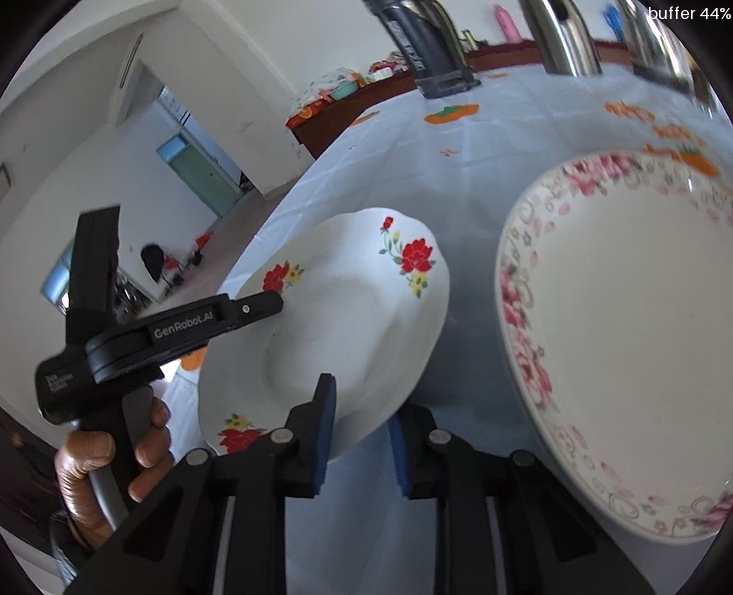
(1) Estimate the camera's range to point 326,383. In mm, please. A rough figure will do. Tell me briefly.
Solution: Depth: 108 millimetres.
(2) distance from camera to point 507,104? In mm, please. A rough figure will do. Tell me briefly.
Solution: About 260 millimetres from the camera.
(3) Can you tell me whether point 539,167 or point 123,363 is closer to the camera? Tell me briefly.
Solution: Point 123,363, by the look of it.
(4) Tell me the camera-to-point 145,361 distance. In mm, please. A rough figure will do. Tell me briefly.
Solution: The camera is 100 millimetres from point 145,361.
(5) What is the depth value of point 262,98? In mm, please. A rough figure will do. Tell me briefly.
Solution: Close to 2362 millimetres.
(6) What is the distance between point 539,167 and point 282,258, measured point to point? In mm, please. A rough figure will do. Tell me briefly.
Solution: 215 millimetres or so.
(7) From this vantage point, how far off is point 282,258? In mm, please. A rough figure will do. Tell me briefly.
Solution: Looks like 208 millimetres.
